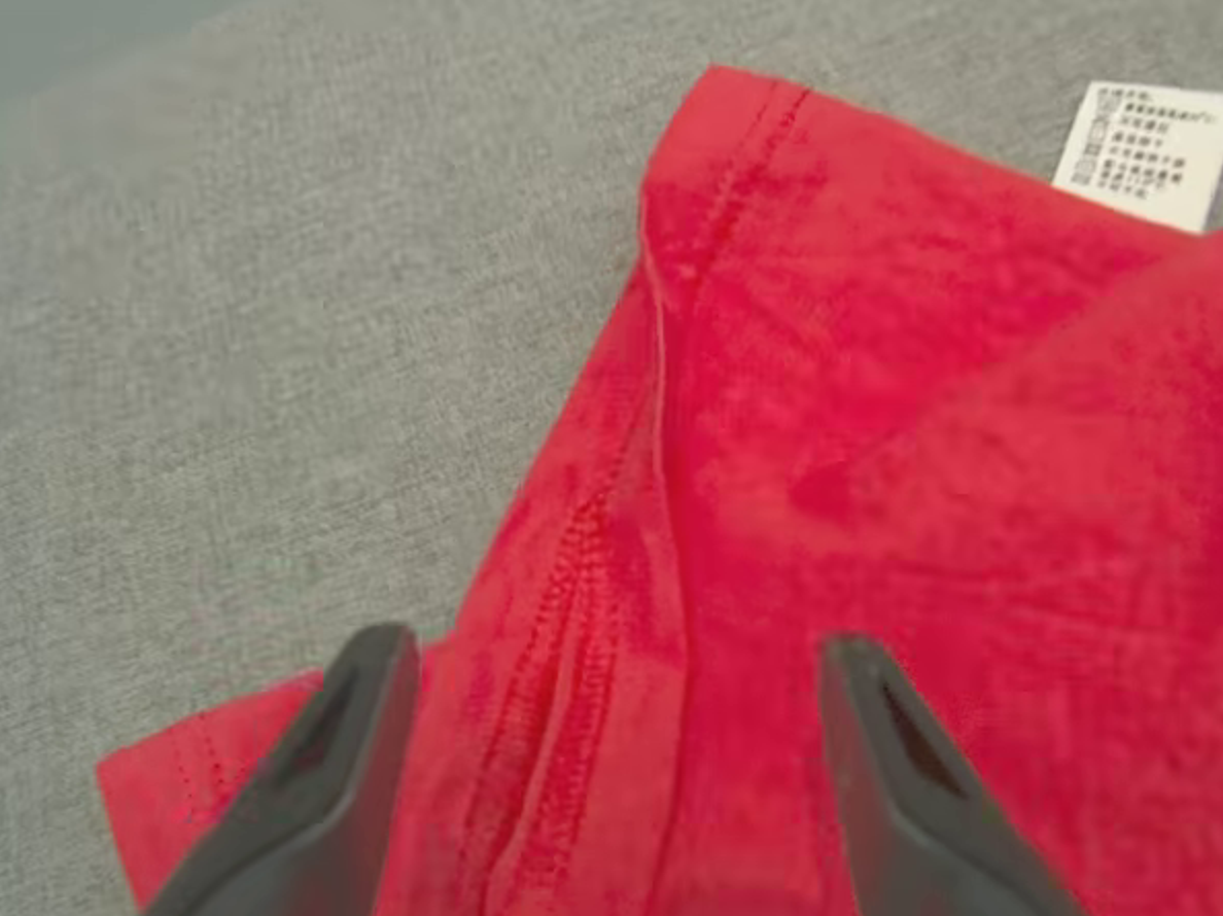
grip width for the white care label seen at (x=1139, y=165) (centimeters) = 2.6
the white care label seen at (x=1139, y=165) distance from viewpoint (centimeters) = 17.3
